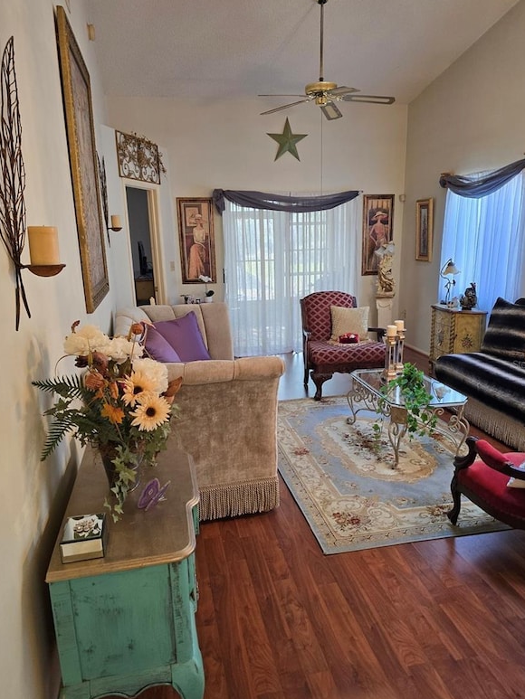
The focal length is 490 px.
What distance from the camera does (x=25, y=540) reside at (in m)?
1.26

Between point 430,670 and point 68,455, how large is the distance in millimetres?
1640

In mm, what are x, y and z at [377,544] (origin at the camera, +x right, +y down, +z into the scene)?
(615, 1050, 2581)

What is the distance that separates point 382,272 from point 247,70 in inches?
120

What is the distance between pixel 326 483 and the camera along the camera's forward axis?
10.6 ft

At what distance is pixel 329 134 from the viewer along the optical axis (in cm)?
659

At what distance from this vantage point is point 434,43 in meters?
5.26

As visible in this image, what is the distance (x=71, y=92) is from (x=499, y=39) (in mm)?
4475

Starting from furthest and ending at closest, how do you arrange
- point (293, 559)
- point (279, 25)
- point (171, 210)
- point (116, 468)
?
point (171, 210)
point (279, 25)
point (293, 559)
point (116, 468)

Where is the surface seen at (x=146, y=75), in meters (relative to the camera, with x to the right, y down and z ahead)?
(-1.29, -3.04, 5.53)

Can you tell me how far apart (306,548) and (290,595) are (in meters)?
0.36

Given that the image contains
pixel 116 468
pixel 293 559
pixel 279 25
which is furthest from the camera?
pixel 279 25

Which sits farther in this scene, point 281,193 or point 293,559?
point 281,193

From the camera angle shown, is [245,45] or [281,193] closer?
[245,45]

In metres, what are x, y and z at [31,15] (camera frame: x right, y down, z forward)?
(-0.83, -1.19, 1.80)

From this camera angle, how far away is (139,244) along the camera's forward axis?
27.0 ft

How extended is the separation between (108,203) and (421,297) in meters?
4.21

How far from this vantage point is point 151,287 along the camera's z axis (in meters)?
7.72

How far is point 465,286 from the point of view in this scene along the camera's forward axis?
225 inches

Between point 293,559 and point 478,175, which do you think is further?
point 478,175

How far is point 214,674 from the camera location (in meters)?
1.85

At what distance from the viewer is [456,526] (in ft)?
8.89

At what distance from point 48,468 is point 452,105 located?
6.01 meters
